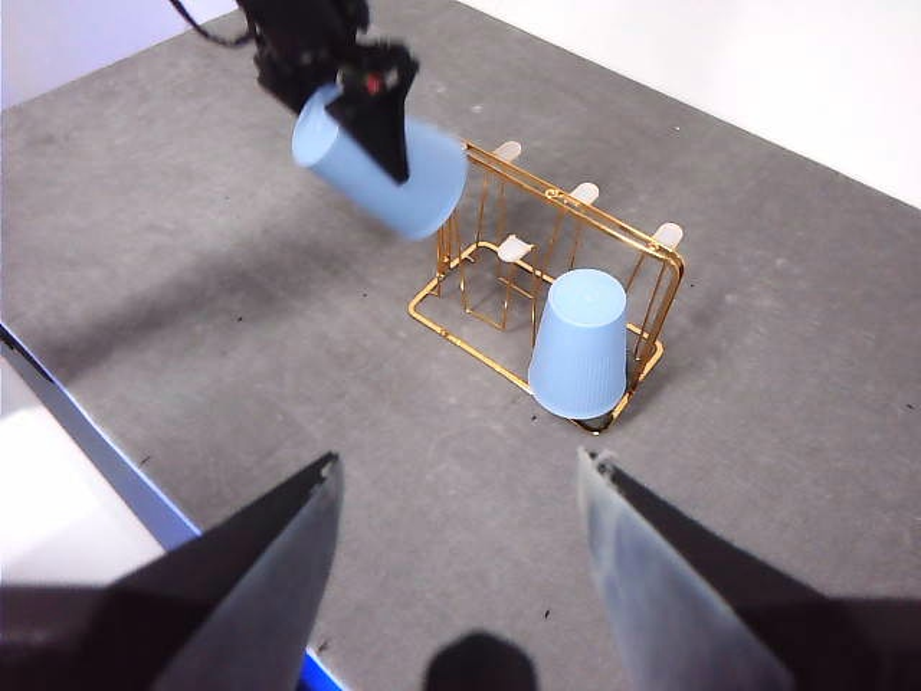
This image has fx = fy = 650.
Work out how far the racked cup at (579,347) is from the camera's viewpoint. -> About 46 cm
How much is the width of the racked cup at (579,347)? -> About 7 cm
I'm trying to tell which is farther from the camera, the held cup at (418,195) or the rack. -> The rack
